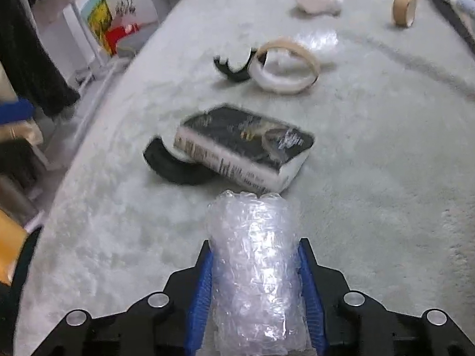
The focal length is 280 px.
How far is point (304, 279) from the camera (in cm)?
9.2
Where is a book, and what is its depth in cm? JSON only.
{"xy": [255, 150], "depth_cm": 15.1}
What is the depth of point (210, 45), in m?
0.314
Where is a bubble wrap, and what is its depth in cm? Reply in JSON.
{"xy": [257, 287], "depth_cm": 9.1}
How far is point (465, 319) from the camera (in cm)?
9.8
